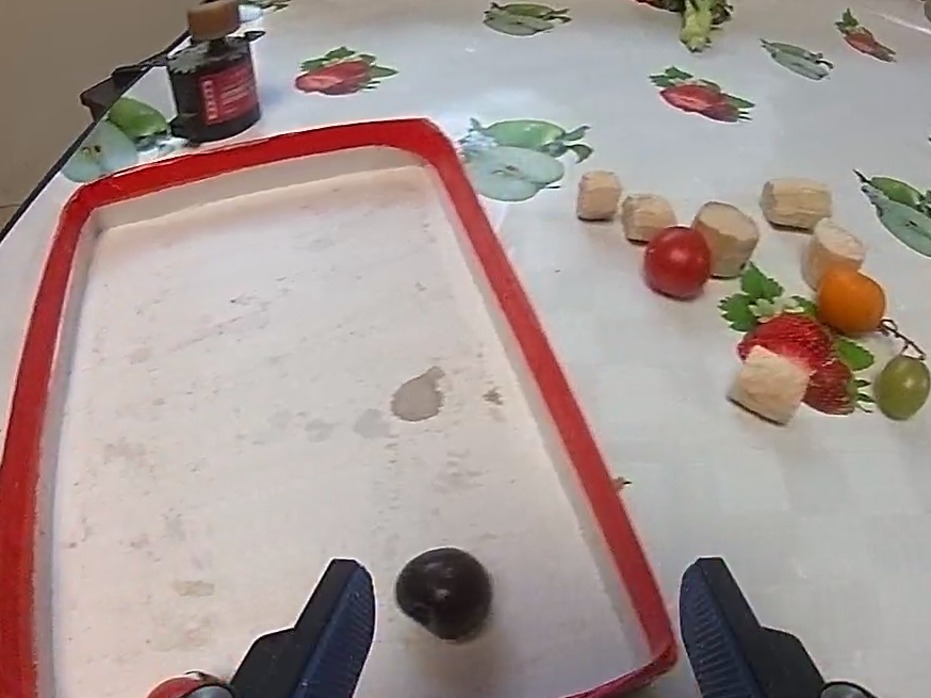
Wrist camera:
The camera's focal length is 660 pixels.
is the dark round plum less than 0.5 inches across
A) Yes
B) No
B
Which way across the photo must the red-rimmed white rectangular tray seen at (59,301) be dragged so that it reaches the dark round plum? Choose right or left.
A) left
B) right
B
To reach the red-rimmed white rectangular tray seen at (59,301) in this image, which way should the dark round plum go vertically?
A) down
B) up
B
